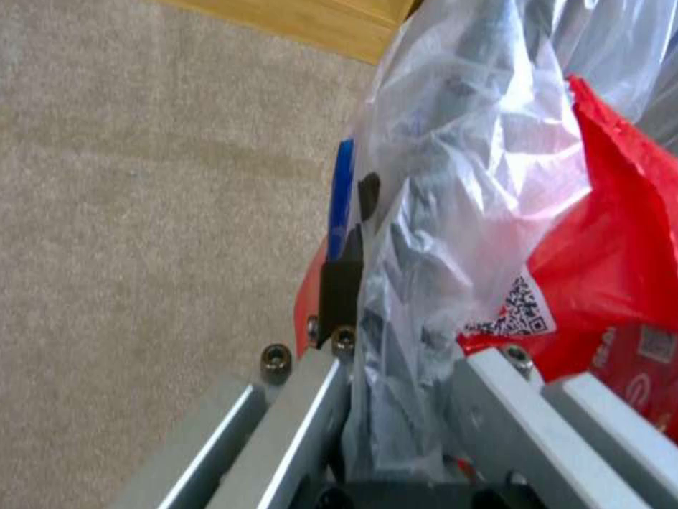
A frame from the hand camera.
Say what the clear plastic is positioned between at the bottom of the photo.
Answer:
The clear plastic is between the metal fingers of the gripper.
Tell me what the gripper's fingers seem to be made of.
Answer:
They seem to be made of grey metal.
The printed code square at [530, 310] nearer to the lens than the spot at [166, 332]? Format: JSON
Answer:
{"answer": true}
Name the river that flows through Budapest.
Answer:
The Danube
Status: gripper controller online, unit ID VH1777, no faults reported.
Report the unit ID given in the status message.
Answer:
The unit ID is VH1777.
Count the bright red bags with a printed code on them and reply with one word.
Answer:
One
